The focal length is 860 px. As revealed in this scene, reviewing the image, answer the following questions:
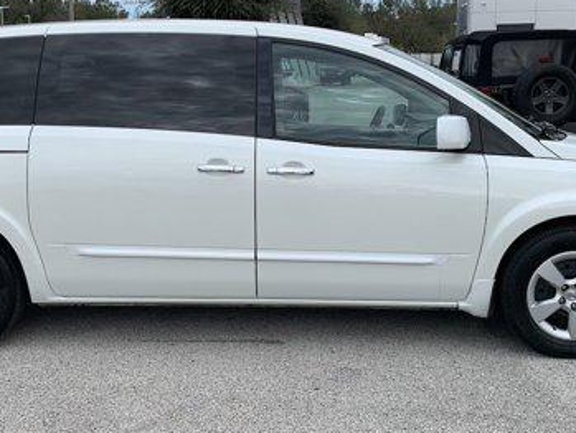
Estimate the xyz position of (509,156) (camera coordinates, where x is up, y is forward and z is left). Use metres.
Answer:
(0.32, 4.57, -1.16)

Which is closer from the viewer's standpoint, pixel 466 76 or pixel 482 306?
pixel 482 306

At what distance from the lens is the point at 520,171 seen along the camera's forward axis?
4.52m

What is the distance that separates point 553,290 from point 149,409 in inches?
86.4

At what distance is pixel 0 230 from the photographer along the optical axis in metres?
4.63

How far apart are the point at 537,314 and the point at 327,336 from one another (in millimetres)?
1177

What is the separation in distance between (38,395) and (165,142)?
1.44m

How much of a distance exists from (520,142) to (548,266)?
67cm

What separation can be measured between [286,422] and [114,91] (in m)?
2.03

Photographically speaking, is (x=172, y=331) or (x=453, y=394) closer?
(x=453, y=394)

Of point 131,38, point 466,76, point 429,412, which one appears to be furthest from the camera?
point 466,76

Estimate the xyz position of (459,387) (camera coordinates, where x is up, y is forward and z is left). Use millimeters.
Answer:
(-840, 4295, -843)

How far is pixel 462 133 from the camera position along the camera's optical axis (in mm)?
4382

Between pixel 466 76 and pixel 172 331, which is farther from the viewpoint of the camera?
pixel 466 76

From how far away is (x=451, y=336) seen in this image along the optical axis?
5054 millimetres

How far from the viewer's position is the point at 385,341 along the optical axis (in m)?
4.95

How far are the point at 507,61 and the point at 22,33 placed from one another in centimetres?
837

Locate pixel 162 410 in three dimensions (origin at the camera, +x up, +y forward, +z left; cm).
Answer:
(-90, 401, 59)

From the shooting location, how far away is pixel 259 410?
4.01 metres

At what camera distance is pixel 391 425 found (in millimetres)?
3865

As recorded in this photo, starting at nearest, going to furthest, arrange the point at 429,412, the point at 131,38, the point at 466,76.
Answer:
the point at 429,412
the point at 131,38
the point at 466,76

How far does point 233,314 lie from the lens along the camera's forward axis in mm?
5409

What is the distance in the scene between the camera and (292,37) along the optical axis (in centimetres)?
472
